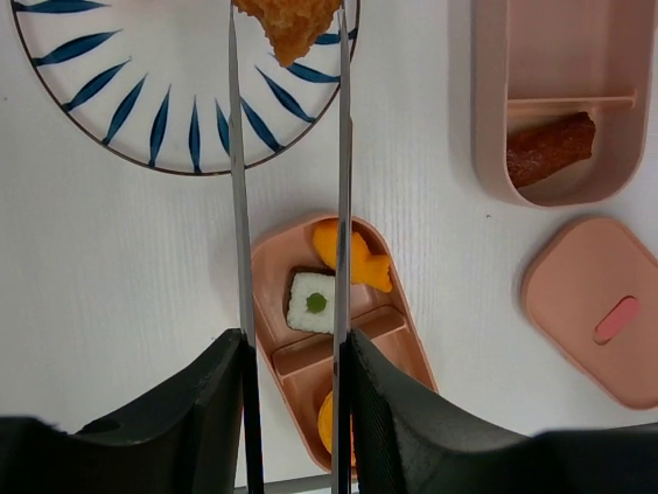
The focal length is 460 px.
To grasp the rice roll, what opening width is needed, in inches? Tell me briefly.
About 1.2 inches.

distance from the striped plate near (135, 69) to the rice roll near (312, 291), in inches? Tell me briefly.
Around 7.0 inches, point to point.

